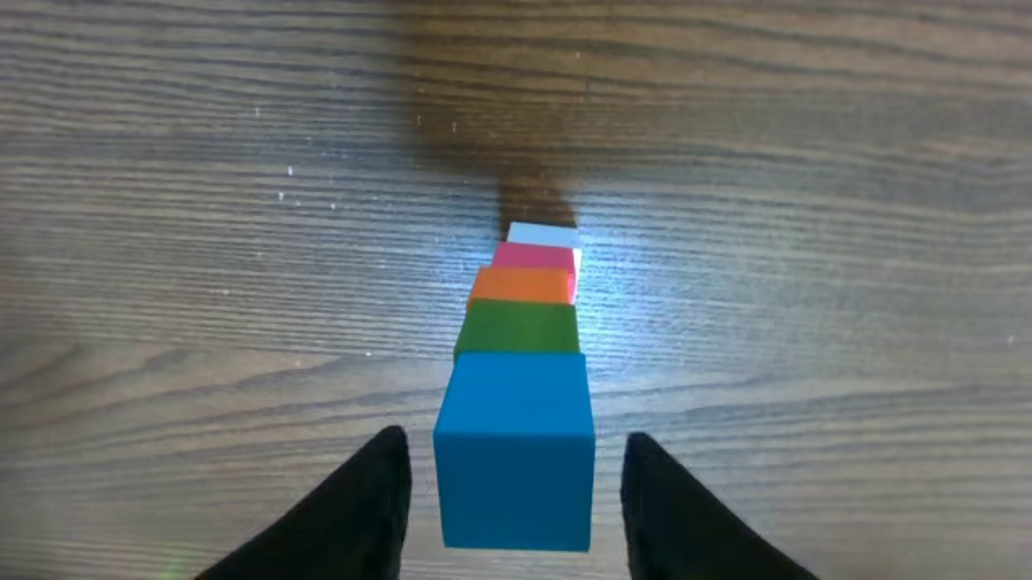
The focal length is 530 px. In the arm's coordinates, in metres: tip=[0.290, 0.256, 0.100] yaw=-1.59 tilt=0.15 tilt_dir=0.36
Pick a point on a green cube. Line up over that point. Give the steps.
Green cube: pixel (516, 329)
Spot straight below the gripper: (515, 457)
Gap right in the picture ≈ -0.001 m
Gap up in the picture ≈ 0.016 m
Picture right, in the arm's axes = (cos(yaw), sin(yaw)) = (cos(-1.59), sin(-1.59)) = (-0.019, -1.000)
Picture up, in the arm's axes = (-sin(yaw), cos(yaw)) = (1.000, -0.019)
Move = gap right × picture right + gap up × picture up = -0.001 × (-0.019, -1.000) + 0.016 × (1.000, -0.019) = (0.016, 0.001) m
Goal = tip + move = (0.290, 0.256) + (0.016, 0.001) = (0.306, 0.257) m
Distance to move = √(0.016² + 0.001²) = 0.016 m
Lined up before the move (within 0.02 m)? 0.016 < 0.02, so yes
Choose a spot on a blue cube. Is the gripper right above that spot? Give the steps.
Blue cube: pixel (516, 468)
Spot straight below the gripper: (515, 457)
Gap right in the picture ≈ 0.001 m
Gap up in the picture ≈ 0.007 m (as if seen from straight overhead; perspective puts the point's pixel below the landing spot)
Picture right, in the arm's axes = (cos(yaw), sin(yaw)) = (cos(-1.59), sin(-1.59)) = (-0.019, -1.000)
Picture up, in the arm's axes = (-sin(yaw), cos(yaw)) = (1.000, -0.019)
Move = gap right × picture right + gap up × picture up = 0.001 × (-0.019, -1.000) + 0.007 × (1.000, -0.019) = (0.007, -0.001) m
Goal = tip + move = (0.290, 0.256) + (0.007, -0.001) = (0.297, 0.255) m
Distance to move = √(0.007² + (-0.001)²) = 0.007 m
Lined up (within 0.02 m)? 0.007 < 0.02, so yes
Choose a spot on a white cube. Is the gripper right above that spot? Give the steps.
White cube: pixel (542, 237)
Spot straight below the gripper: (515, 457)
Gap right in the picture ≈ 0.003 m
Gap up in the picture ≈ 0.016 m
Picture right, in the arm's axes = (cos(yaw), sin(yaw)) = (cos(-1.59), sin(-1.59)) = (-0.019, -1.000)
Picture up, in the arm's axes = (-sin(yaw), cos(yaw)) = (1.000, -0.019)
Move = gap right × picture right + gap up × picture up = 0.003 × (-0.019, -1.000) + 0.016 × (1.000, -0.019) = (0.016, -0.003) m
Goal = tip + move = (0.290, 0.256) + (0.016, -0.003) = (0.306, 0.253) m
Distance to move = √(0.016² + (-0.003)²) = 0.016 m
Lined up (within 0.02 m)? 0.016 < 0.02, so yes
